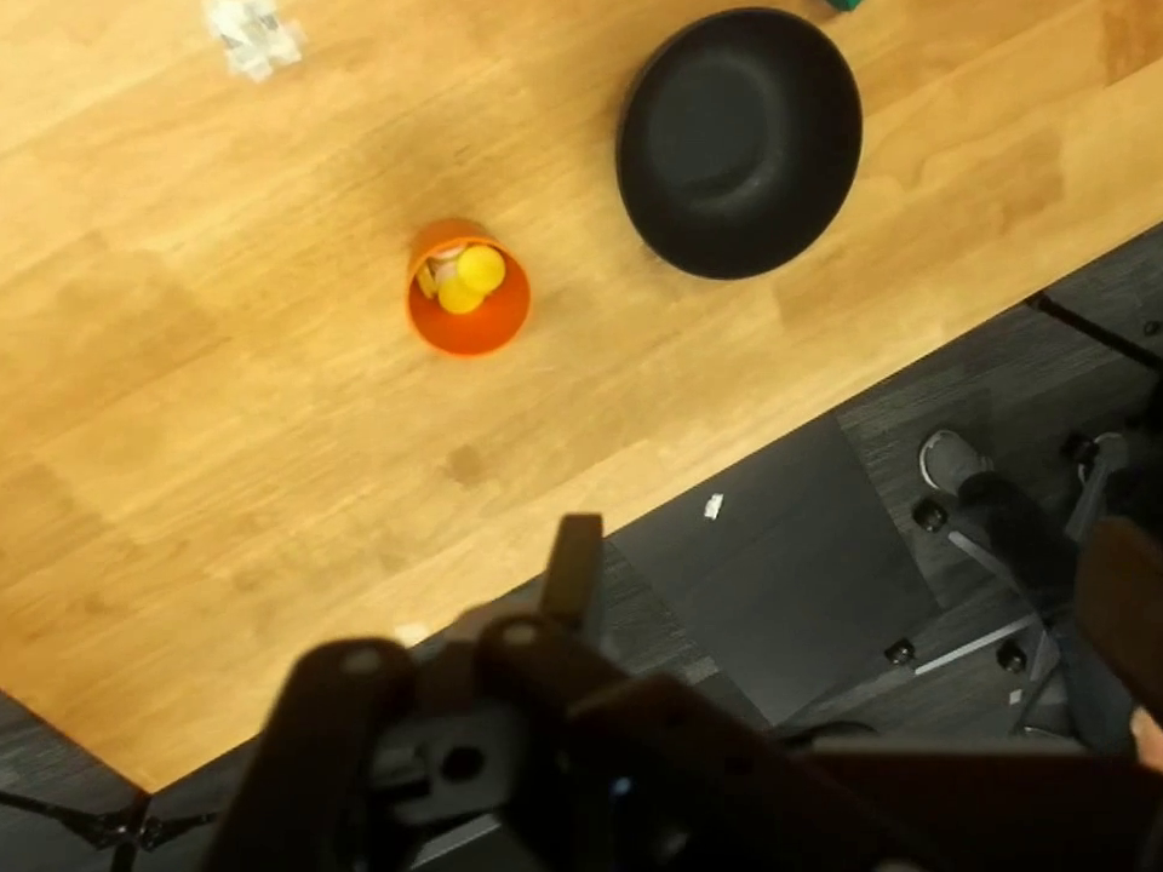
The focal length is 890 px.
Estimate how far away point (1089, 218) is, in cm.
76.3
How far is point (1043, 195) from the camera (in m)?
0.737
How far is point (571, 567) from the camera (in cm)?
13.6
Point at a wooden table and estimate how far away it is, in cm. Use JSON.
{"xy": [195, 423], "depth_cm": 61.0}
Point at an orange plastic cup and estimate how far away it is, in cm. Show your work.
Pixel: (475, 333)
Opposite edges: (408, 286), (530, 290)
Size in pixels = √((530 − 408)² + (290 − 286)²) = 122 px
Actual size ≈ 8.2 cm
Depth = focal length × actual size / size in pixels = 890 × 8.2 / 122 = 59.8 cm
